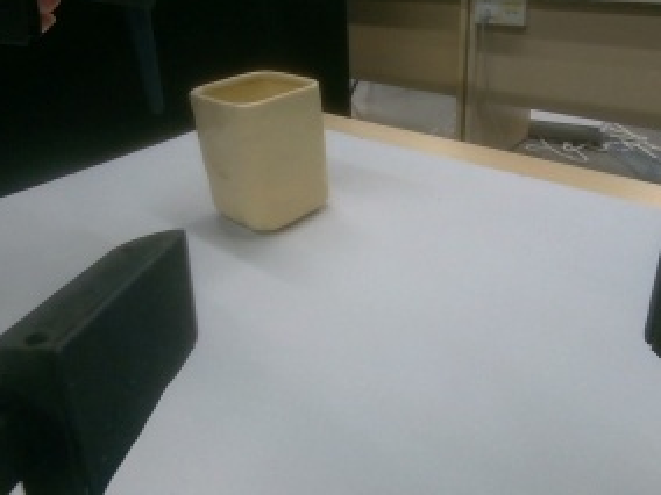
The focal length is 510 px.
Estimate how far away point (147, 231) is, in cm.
42.2
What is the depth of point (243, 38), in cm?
126.3
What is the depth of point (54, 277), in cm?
36.7
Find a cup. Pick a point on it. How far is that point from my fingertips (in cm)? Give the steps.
Where the fingertips would meet: at (411, 245), depth ≈ 11.2 cm
Cup: at (261, 149), depth ≈ 37.1 cm
Forward = object depth - fingertip depth = 37.1 - 11.2 = 25.9 cm
Right of the fingertips ≈ -8.9 cm
Down from the fingertips ≈ -5.5 cm
Distance = sqrt(forward^2 + right^2 + down^2) = sqrt(25.9^2 + (-8.9)^2 + (-5.5)^2) = 27.9 cm
